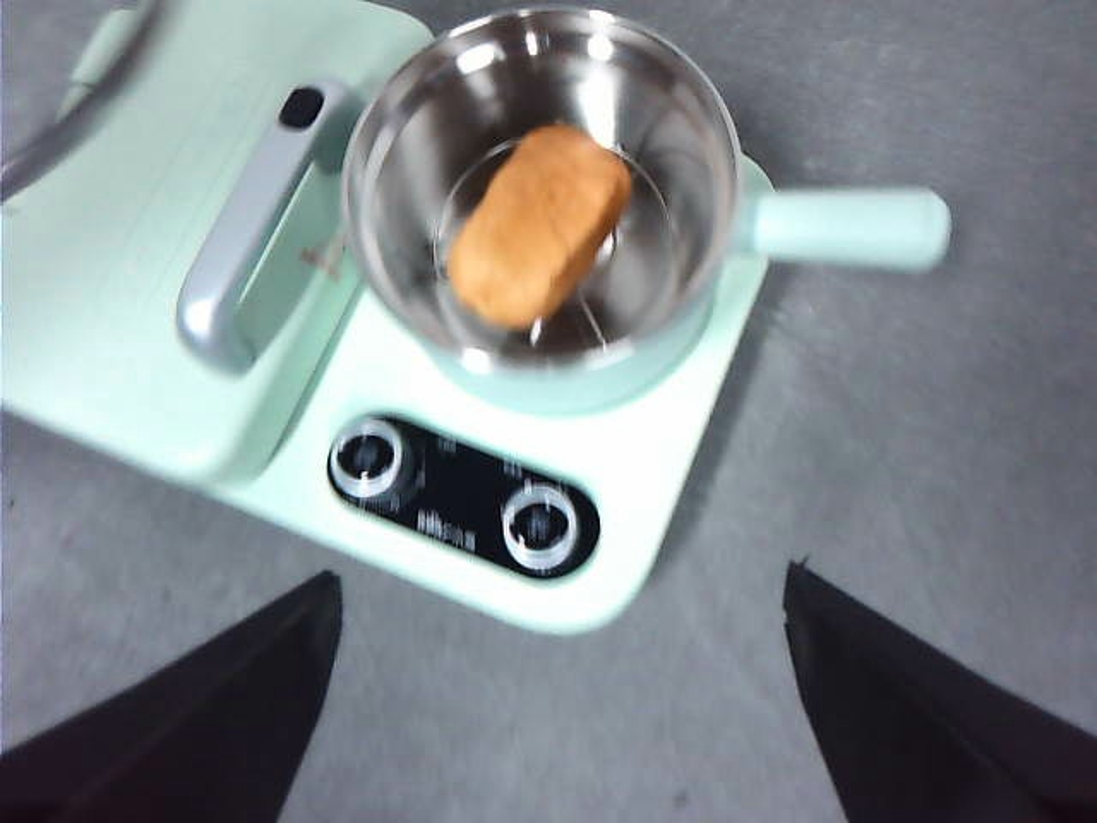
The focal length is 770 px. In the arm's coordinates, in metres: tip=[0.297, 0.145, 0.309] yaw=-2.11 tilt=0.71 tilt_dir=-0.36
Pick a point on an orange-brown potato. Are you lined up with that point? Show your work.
Orange-brown potato: at (535, 225)
Where the gripper would land if it went straight down: (640, 645)
Offset right in the picture ≈ -0.031 m
Offset up in the picture ≈ 0.151 m
Picture right, in the arm's axes = (cos(yaw), sin(yaw)) = (cos(-2.11), sin(-2.11)) = (-0.513, -0.858)
Picture up, in the arm's axes = (-sin(yaw), cos(yaw)) = (0.858, -0.513)
Move = offset right × picture right + offset up × picture up = -0.031 × (-0.513, -0.858) + 0.151 × (0.858, -0.513) = (0.145, -0.051) m
Target = tip + move = (0.297, 0.145) + (0.145, -0.051) = (0.442, 0.094) m
Distance to move = √(0.145² + (-0.051)²) = 0.154 m
Lined up (within 0.02 m)? 0.154 ≥ 0.02, so no
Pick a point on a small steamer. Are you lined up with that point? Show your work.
Small steamer: at (391, 129)
Where the gripper would land if it went straight down: (640, 645)
Offset right in the picture ≈ -0.086 m
Offset up in the picture ≈ 0.188 m
Picture right, in the arm's axes = (cos(yaw), sin(yaw)) = (cos(-2.11), sin(-2.11)) = (-0.513, -0.858)
Picture up, in the arm's axes = (-sin(yaw), cos(yaw)) = (0.858, -0.513)
Move = offset right × picture right + offset up × picture up = -0.086 × (-0.513, -0.858) + 0.188 × (0.858, -0.513) = (0.205, -0.023) m
Target = tip + move = (0.297, 0.145) + (0.205, -0.023) = (0.502, 0.122) m
Distance to move = √(0.205² + (-0.023)²) = 0.206 m
Lined up (within 0.02 m)? 0.206 ≥ 0.02, so no
